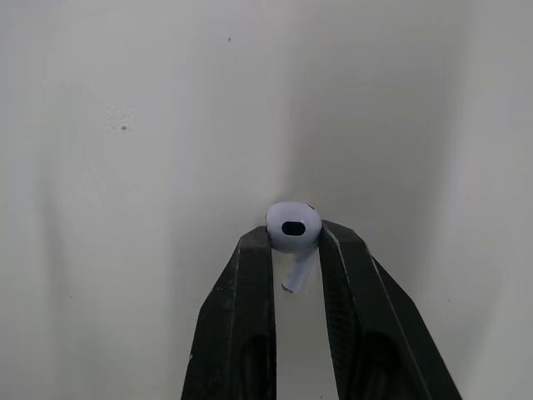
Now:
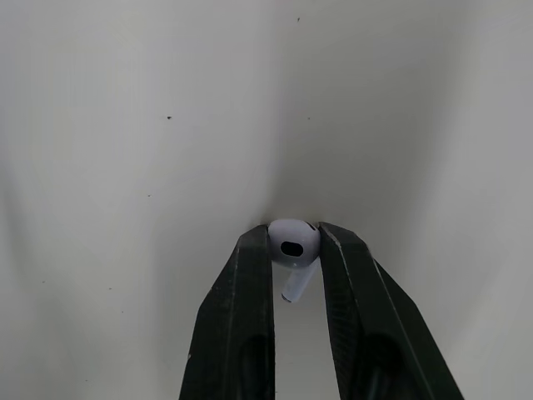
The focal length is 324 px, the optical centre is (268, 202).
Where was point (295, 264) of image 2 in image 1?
moved
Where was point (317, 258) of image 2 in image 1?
on the gripper
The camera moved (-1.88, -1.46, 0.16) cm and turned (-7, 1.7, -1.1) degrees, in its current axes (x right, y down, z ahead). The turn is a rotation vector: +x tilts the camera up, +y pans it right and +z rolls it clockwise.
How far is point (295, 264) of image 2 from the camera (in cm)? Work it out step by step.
Match in image 1: it moved, so can't triangulate
Estimated depth ≈ 9.2 cm
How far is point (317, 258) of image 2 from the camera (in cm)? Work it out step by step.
Match in image 1: it moves with the camera, so can't triangulate
Estimated depth ≈ 9.4 cm
